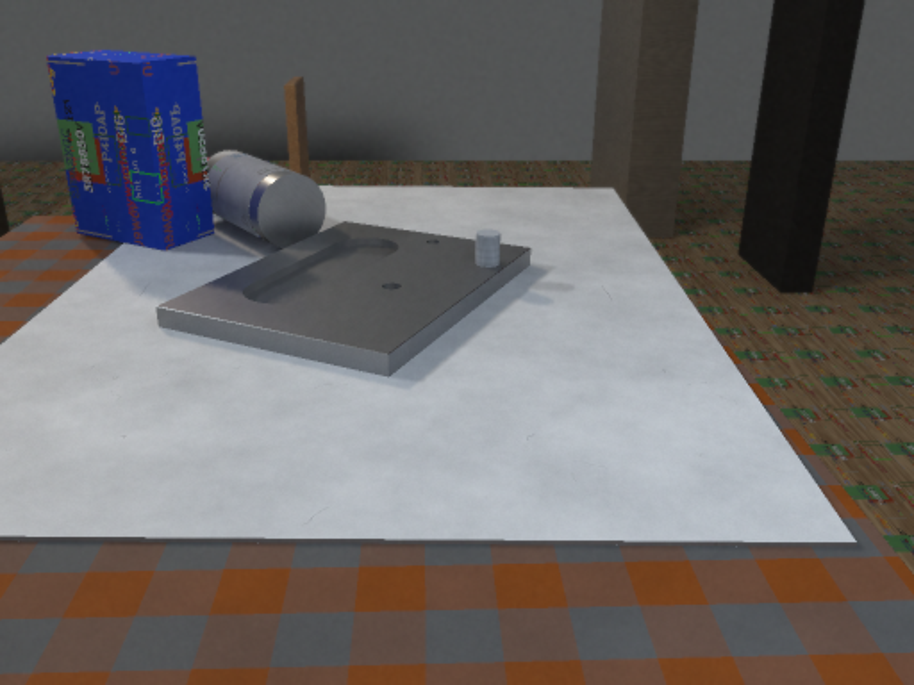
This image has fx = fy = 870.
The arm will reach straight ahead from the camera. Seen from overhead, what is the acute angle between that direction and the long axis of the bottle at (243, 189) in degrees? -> 38
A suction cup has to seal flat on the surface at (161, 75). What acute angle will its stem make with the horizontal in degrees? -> 0
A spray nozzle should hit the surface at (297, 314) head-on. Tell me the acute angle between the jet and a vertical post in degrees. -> 0
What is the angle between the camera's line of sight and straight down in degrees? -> 67
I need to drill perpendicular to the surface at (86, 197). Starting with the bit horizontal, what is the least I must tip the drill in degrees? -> 0
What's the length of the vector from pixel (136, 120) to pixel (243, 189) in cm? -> 9.2
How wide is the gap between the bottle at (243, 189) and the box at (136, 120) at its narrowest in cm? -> 0.5
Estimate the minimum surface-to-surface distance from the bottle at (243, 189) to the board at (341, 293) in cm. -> 0.8
